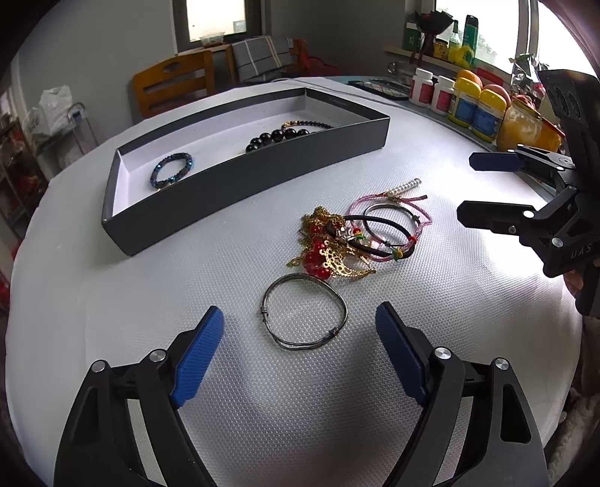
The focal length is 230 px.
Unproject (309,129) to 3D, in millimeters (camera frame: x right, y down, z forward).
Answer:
(12, -155, 273)

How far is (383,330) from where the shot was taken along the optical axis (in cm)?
10.2

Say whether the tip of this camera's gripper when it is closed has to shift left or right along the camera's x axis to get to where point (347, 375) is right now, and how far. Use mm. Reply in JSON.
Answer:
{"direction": "right", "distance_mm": 24}

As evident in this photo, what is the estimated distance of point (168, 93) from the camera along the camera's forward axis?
31.56 inches

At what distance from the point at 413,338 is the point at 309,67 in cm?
127.4

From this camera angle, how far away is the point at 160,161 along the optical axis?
22.6 centimetres

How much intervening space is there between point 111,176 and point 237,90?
437 mm

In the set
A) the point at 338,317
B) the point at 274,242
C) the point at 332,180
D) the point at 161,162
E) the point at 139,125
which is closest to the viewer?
the point at 338,317

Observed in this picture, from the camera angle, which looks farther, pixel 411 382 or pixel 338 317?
pixel 338 317

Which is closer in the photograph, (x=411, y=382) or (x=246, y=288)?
(x=411, y=382)

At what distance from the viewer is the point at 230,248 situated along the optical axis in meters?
0.155

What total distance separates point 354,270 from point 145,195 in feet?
0.704

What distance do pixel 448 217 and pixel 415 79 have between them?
421mm

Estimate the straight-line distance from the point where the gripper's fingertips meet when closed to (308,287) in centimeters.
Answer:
1.4

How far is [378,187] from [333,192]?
4.4cm

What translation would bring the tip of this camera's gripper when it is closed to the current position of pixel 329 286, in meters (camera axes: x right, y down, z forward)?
(0.017, -0.012, 0.003)

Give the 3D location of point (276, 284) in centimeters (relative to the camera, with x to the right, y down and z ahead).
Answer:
(-1.4, 2.2, 13.6)

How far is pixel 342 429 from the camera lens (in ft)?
0.277

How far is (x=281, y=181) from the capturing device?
197 mm

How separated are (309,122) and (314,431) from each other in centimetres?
32.0

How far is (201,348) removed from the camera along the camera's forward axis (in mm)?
85

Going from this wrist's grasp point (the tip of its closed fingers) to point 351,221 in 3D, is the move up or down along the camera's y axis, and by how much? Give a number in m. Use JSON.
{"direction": "up", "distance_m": 0.053}

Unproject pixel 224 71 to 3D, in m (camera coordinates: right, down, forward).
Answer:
(-0.377, -0.876, 0.853)

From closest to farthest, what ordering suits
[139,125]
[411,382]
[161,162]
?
[411,382] < [161,162] < [139,125]

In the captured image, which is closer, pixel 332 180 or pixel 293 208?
pixel 293 208

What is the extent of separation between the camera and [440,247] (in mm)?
153

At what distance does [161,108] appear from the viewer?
846 mm
